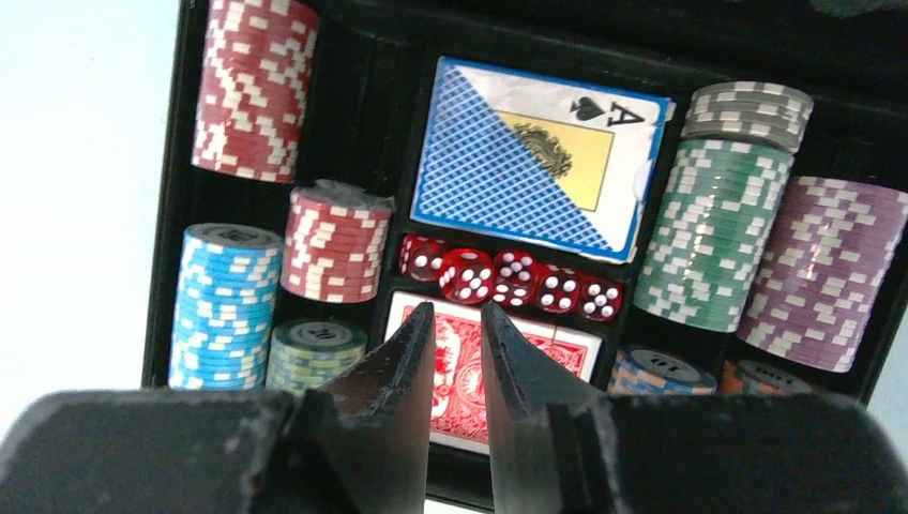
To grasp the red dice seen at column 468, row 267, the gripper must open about 2.2 cm.
